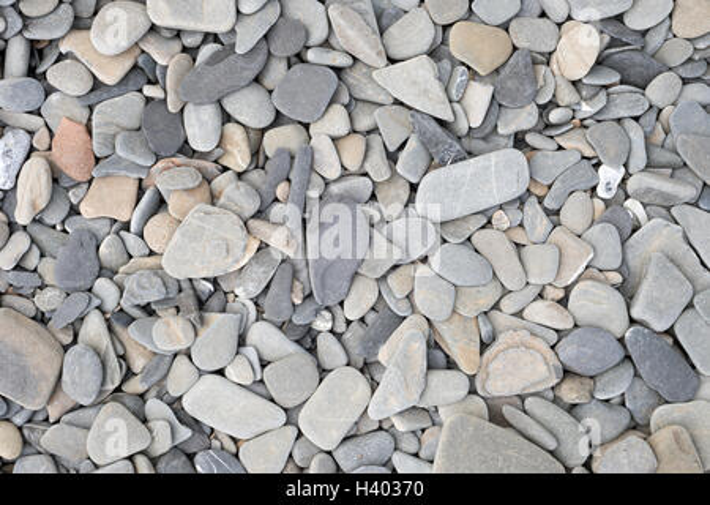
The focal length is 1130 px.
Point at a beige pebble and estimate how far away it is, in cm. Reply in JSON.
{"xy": [32, 190], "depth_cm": 64.6}
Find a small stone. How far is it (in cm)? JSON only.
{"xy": [488, 450], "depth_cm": 62.0}
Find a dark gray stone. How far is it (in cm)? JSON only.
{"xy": [223, 73], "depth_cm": 64.6}
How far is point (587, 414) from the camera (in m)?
0.639
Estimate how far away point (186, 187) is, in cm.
63.9
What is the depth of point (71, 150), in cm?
65.2
